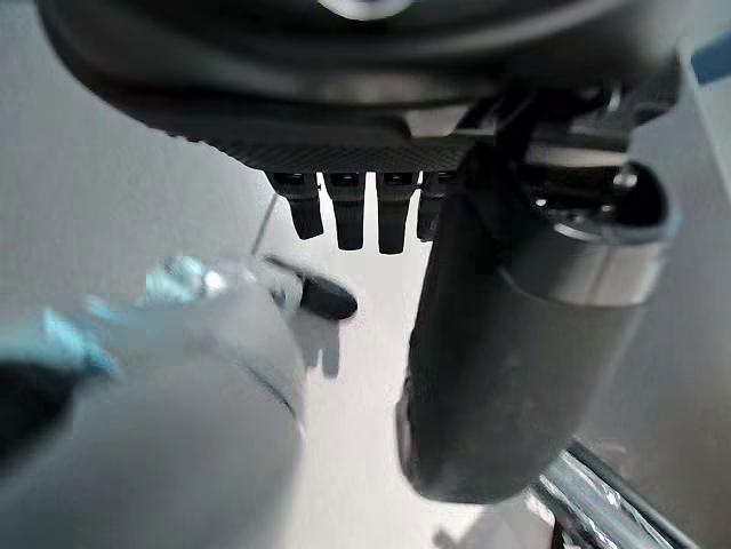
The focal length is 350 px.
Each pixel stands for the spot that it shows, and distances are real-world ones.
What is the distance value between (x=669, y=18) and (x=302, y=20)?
0.136 ft

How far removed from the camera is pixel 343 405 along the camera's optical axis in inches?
24.22

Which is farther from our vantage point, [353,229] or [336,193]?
[353,229]

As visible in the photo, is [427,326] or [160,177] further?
[160,177]

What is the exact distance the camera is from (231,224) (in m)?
0.551

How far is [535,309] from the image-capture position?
0.047 m

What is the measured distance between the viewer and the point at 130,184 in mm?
523

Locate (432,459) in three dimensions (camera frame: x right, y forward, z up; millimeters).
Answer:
(10, 75, -39)

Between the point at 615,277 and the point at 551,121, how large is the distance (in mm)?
22

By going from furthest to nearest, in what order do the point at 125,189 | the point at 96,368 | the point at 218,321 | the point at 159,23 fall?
1. the point at 125,189
2. the point at 218,321
3. the point at 96,368
4. the point at 159,23

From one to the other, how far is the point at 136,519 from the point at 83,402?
37 mm

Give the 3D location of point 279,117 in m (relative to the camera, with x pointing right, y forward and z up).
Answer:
(-0.017, 0.056, 0.026)

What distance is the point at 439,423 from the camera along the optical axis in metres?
0.069

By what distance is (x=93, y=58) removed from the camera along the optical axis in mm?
46

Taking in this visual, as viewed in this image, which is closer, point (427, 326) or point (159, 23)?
point (159, 23)

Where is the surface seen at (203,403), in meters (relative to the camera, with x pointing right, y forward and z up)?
(-0.059, 0.112, -0.040)

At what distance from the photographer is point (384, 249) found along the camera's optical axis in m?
0.167

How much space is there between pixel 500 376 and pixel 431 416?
21mm

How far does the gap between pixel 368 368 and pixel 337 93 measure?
59.8cm

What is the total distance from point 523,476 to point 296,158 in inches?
3.26

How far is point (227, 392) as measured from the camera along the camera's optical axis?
4.77 inches

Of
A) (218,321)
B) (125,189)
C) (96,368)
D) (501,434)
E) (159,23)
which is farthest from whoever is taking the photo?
(125,189)

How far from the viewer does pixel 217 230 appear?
549mm
